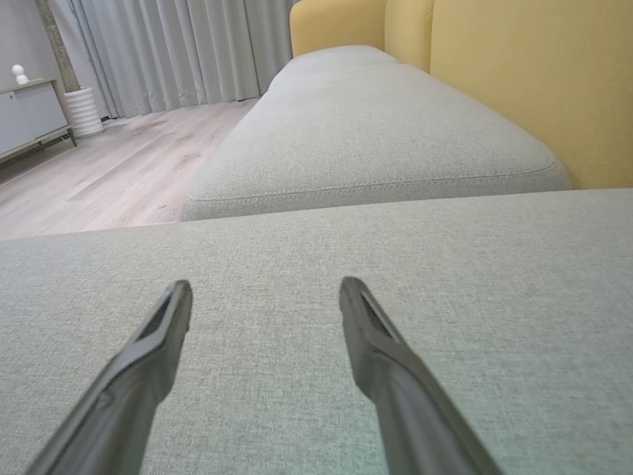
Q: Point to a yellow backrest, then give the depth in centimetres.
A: column 564, row 76, 57.0 centimeters
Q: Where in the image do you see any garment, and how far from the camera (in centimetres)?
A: The camera can't see the garment from here.
